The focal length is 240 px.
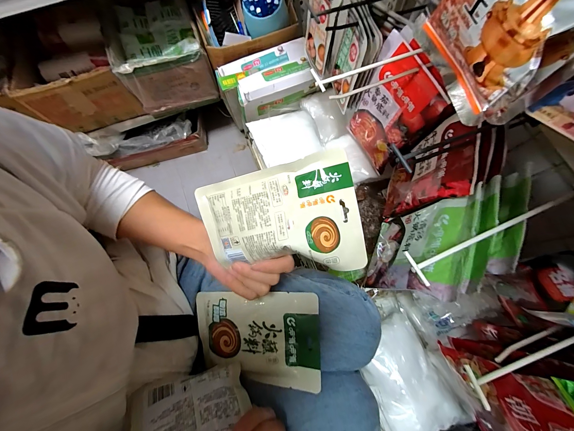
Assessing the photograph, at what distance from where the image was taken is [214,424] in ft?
0.834

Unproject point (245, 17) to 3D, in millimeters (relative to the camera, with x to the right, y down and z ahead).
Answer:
(-110, -521, 643)

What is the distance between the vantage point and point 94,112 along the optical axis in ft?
2.266

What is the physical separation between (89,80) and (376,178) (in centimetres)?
75.7

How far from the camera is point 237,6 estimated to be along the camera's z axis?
0.633 m

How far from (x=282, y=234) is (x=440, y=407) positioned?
20.83 inches

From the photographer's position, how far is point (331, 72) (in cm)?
53.9

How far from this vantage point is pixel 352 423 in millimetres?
307

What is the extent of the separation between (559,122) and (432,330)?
46.6 cm

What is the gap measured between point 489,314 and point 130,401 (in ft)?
2.020

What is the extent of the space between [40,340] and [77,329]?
0.096 feet

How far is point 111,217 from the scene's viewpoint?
31.3cm

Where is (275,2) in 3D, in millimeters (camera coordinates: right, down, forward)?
(-28, -517, 591)

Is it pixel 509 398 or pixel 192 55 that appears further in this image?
pixel 192 55

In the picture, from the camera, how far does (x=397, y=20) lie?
400 mm

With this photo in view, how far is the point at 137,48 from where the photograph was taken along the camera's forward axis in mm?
693

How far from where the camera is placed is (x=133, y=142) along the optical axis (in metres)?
0.804

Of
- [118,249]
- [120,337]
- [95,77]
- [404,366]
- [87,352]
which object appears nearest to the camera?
[87,352]

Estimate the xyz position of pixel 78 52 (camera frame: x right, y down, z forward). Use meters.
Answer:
(-0.598, -0.466, 0.699)

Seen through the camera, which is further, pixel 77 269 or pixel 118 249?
pixel 118 249

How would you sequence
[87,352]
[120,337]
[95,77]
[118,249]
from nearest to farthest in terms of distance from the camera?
1. [87,352]
2. [120,337]
3. [118,249]
4. [95,77]

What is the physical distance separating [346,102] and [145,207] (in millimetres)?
434
